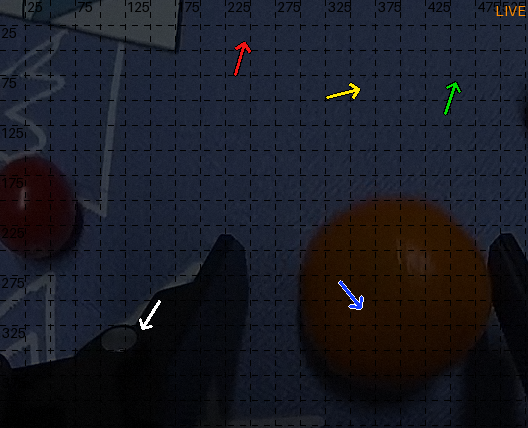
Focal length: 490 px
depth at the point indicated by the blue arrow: 0.102 meters
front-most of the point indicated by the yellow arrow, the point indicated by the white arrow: the point indicated by the white arrow
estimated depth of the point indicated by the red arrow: 0.166 meters
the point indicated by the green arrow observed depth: 0.149 meters
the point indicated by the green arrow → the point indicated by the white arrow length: 0.123 meters
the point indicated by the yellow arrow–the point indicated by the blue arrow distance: 0.080 meters
